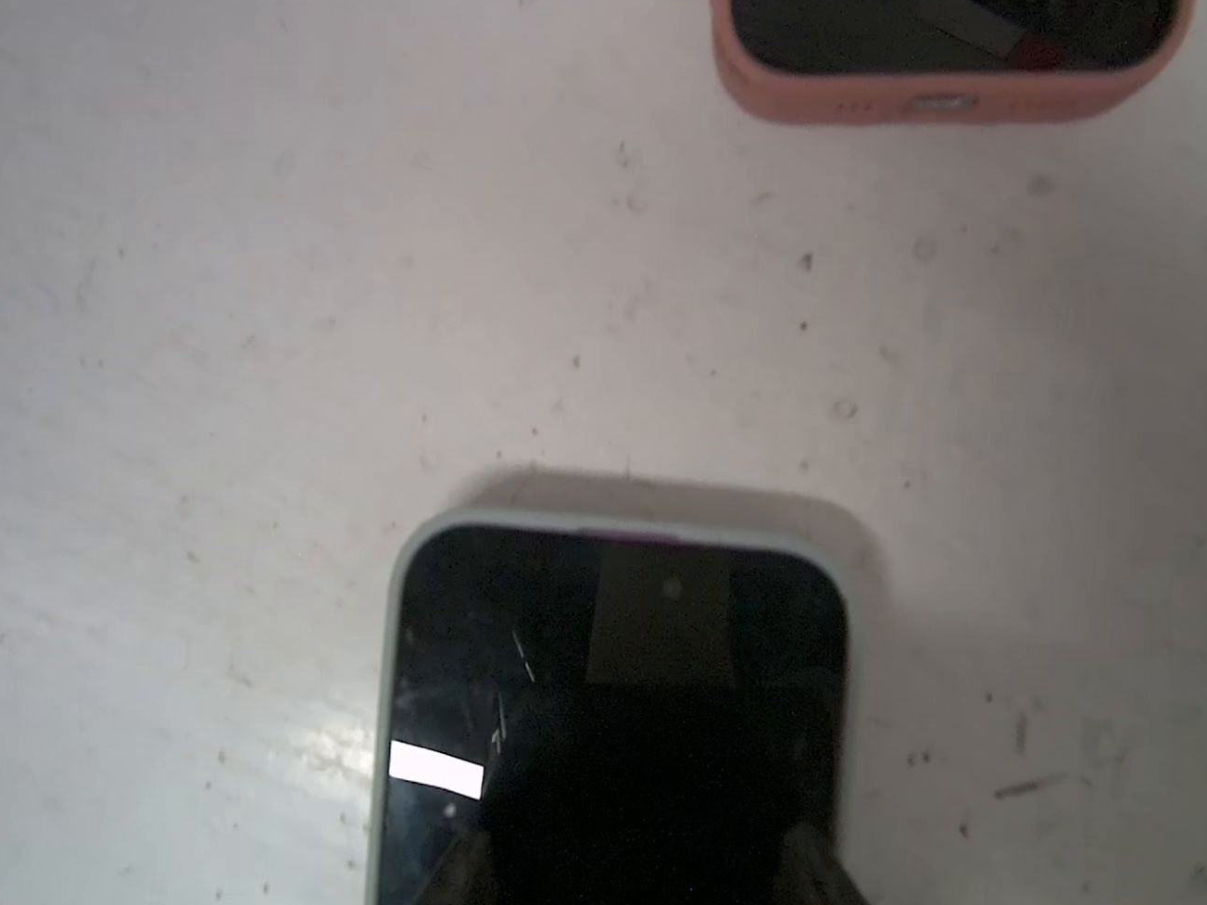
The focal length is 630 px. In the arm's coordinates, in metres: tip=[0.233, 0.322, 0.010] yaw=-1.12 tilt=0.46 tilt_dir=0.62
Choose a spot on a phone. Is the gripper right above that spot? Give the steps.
Phone: pixel (618, 621)
Spot straight below the gripper: (630, 860)
Gap right in the picture ~ -0.001 m
Gap up in the picture ~ 0.034 m
Picture right, in the arm's axes = (cos(yaw), sin(yaw)) = (cos(-1.12), sin(-1.12)) = (0.436, -0.900)
Picture up, in the arm's axes = (-sin(yaw), cos(yaw)) = (0.900, 0.436)
Move = gap right * picture right + gap up * picture up = -0.001 * (0.436, -0.900) + 0.034 * (0.900, 0.436) = (0.030, 0.016) m
Target = tip + move = (0.233, 0.322) + (0.030, 0.016) = (0.263, 0.338) m
Distance to move = sqrt(0.030**2 + 0.016**2) = 0.034 m
Lined up (within 0.02 m)? 0.034 >= 0.02, so no
